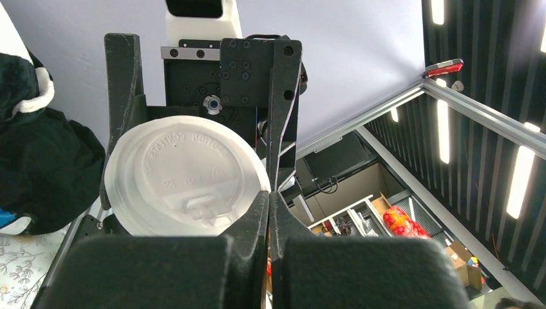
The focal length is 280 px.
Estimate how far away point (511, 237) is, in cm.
305.0
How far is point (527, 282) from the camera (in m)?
3.17
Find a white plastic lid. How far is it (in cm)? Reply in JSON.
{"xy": [187, 175], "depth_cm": 15.2}
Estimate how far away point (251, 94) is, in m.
0.21
